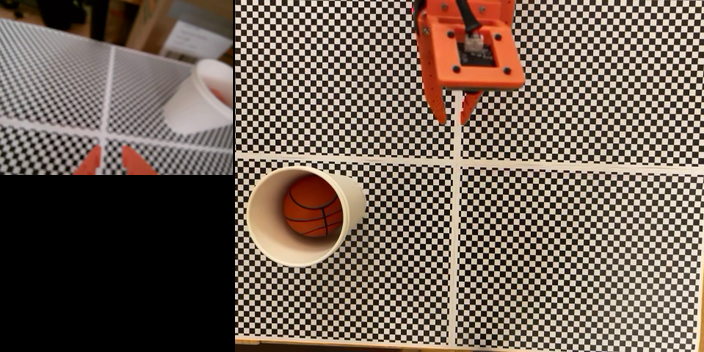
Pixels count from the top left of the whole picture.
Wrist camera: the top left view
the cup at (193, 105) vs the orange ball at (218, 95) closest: cup
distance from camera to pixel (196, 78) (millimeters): 146
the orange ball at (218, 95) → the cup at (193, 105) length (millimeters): 69
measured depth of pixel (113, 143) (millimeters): 171
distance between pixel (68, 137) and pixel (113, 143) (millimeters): 58
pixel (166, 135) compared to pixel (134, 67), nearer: pixel (166, 135)
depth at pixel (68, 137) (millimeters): 162
